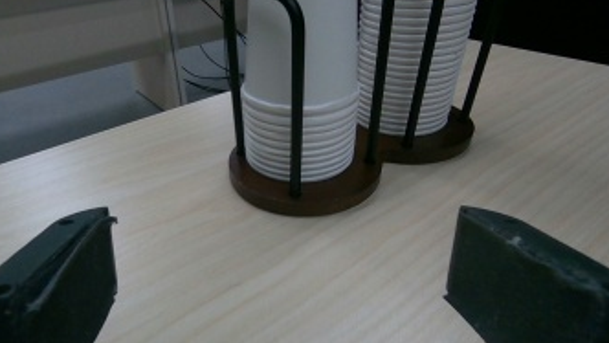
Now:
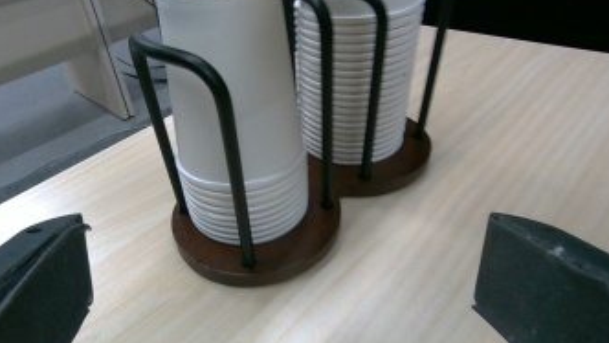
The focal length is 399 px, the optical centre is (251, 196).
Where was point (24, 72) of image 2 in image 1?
[97, 65]
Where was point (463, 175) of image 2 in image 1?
[501, 157]
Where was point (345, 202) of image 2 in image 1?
[386, 166]
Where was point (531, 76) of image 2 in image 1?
[584, 88]
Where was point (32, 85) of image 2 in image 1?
[99, 82]
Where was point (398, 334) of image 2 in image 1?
[422, 264]
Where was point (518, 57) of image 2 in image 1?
[573, 73]
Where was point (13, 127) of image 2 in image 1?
[77, 116]
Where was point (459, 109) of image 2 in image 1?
[506, 107]
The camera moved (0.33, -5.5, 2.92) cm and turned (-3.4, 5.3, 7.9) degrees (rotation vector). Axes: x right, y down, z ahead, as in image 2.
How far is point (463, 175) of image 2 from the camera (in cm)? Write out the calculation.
Same point in image 1: (501, 157)
Lens distortion: small
With the camera's turn undone = (501, 157) rotated by (3.4, -5.3, -7.9) degrees = (446, 105)
Disparity in y = 105 - 175 = -70 px
Pixels from centre = 105 - 196 = -91 px
Depth = (focal length · move down - pixels from centre · move ahead) / disparity = (399 · (-5.5) - (-91) · 2.92) / (-70) = (-2194.5 - (-265.72)) / (-70) = -1928.78 / (-70) = 27.6 cm
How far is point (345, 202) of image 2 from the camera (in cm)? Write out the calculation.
Same point in image 1: (386, 166)
Lens distortion: small
With the camera's turn undone = (386, 166) rotated by (3.4, -5.3, -7.9) degrees = (340, 128)
Disparity in y = 128 - 202 = -74 px
Pixels from centre = 128 - 196 = -68 px
Depth = (focal length · move down - pixels from centre · move ahead) / disparity = (399 · (-5.5) - (-68) · 2.92) / (-74) = (-2194.5 - (-198.56)) / (-74) = -1995.94 / (-74) = 27.0 cm
